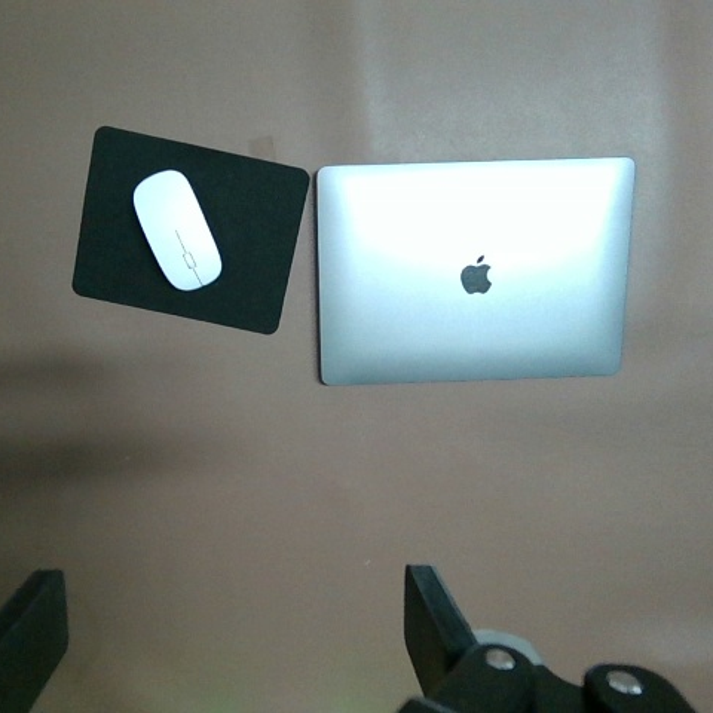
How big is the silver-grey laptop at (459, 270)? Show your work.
Actual size ≈ 30.0 cm
Endpoints: (319, 276), (626, 265)
Size in pixels = sqrt((626 - 319)^2 + (276 - 265)^2) = 307 px
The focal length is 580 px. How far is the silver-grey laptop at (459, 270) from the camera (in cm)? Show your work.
Depth = focal length * actual size / size in pixels = 580 * 30.0 / 307 = 56.7 cm
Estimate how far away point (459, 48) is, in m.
0.52
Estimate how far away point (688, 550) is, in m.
0.62
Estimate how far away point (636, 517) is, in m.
0.61
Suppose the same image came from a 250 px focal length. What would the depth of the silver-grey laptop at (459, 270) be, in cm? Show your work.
Depth = focal length * actual size / size in pixels = 250 * 30.0 / 307 = 24.4 cm
